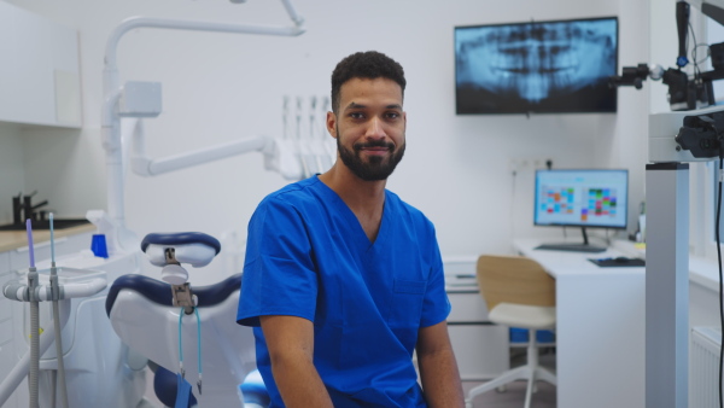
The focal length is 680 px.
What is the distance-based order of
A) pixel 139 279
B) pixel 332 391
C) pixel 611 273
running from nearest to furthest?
pixel 332 391 → pixel 139 279 → pixel 611 273

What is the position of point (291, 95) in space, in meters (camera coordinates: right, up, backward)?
(-0.43, 0.65, -4.13)

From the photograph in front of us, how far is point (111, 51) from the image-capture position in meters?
2.38

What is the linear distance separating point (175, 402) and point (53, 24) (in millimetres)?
2965

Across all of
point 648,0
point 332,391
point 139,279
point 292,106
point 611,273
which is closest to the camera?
point 332,391

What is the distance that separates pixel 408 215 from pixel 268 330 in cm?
47

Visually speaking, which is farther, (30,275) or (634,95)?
(634,95)

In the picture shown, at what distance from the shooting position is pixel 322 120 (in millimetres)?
3936

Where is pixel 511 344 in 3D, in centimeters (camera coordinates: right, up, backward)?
(79, -74, -362)

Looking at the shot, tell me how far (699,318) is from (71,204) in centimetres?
354

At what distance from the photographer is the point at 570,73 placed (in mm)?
3742

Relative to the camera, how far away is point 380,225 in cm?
152

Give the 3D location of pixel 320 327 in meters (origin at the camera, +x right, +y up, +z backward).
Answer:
(-0.08, -0.25, -1.38)

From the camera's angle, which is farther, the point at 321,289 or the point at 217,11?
the point at 217,11

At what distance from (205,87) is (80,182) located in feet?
3.25

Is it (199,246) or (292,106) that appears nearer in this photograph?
(199,246)

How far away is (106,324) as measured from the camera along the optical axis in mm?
2041

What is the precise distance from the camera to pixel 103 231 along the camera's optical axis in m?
2.22

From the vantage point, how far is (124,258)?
221 cm

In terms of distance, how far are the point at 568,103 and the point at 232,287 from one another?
104 inches

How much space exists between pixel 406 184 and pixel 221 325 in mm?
2540

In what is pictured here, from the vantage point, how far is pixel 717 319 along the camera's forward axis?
2494 mm

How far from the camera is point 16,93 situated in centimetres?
368
